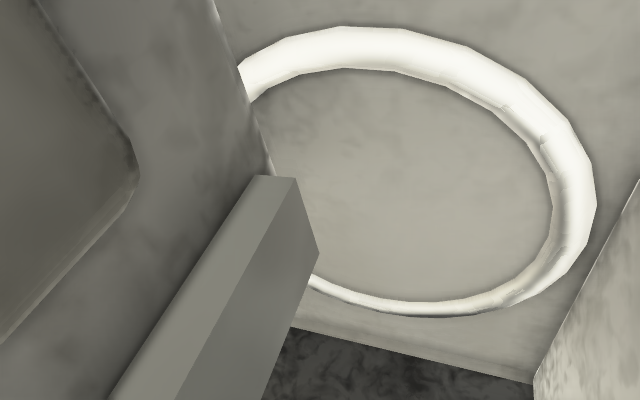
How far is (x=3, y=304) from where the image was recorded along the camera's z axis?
0.281 ft

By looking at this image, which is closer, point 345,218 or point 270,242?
point 270,242

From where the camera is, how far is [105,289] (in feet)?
0.488

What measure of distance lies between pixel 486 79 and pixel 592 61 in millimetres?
65

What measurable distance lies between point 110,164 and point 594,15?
0.282 meters

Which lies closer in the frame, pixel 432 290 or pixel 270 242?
pixel 270 242

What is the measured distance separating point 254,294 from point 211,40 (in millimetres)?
138

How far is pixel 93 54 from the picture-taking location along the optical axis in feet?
0.443

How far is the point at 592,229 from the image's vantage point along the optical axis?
0.342m

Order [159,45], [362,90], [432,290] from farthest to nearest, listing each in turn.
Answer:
[432,290] > [362,90] > [159,45]

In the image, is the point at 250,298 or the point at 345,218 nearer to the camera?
the point at 250,298

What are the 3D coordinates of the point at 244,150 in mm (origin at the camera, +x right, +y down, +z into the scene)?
(-48, -31, 232)

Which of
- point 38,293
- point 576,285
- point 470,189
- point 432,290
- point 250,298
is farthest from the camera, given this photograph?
point 432,290

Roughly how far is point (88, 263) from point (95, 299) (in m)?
0.016

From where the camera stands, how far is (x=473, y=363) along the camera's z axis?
597 millimetres

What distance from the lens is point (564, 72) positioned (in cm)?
25.6

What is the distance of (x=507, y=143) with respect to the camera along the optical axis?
0.308m

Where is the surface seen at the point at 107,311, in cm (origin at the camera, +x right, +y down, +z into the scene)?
(-8.7, 4.6, 15.1)

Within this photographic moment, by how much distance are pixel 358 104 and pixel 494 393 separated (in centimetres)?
50.8

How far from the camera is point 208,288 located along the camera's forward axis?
0.609 feet

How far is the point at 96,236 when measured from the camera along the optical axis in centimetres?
11.2

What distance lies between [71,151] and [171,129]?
81 mm

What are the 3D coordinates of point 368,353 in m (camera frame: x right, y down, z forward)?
(0.085, 0.270, 0.646)
